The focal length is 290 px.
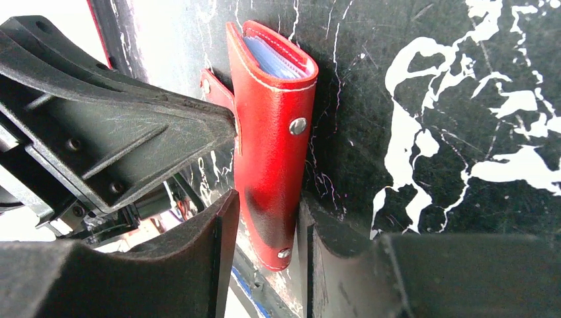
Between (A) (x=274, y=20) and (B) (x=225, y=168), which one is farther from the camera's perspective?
(B) (x=225, y=168)

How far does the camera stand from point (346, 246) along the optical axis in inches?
2.87

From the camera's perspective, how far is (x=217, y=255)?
0.098 m

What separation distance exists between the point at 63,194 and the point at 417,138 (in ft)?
0.551

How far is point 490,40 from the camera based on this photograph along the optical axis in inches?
2.65

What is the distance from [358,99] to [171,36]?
19.2 centimetres

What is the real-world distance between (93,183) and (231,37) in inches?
3.98

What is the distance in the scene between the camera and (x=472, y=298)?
0.029m

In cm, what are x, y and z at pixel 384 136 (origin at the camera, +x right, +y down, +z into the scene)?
(3.6, -0.9, 10.1)

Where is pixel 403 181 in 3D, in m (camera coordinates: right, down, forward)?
(0.043, 0.007, 0.101)

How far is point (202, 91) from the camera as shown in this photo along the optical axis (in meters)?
0.221

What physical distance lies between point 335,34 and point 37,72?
12.9 centimetres

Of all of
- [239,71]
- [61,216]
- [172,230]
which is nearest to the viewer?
[172,230]

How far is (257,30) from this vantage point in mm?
130

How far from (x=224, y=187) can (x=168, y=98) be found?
11.8 cm

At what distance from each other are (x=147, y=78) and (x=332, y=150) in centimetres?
30.1

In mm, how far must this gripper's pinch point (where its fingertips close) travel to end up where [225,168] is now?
97

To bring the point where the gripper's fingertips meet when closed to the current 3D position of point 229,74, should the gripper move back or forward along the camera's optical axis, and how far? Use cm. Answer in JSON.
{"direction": "forward", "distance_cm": 2.6}

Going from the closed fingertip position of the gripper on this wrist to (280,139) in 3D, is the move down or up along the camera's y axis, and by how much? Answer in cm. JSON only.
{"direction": "up", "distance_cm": 2.6}

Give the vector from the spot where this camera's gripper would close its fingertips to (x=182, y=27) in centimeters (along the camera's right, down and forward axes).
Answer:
(-6.5, -11.6, 6.0)

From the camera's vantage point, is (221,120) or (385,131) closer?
(385,131)

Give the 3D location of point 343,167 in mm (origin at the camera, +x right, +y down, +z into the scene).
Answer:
(27, 3, 124)

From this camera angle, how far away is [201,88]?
217 mm

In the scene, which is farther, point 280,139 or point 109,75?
point 109,75

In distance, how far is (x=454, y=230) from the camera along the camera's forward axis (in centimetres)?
9.2

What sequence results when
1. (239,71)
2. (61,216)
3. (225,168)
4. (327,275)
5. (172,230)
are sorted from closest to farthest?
(327,275) → (172,230) → (239,71) → (61,216) → (225,168)

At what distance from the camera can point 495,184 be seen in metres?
0.077
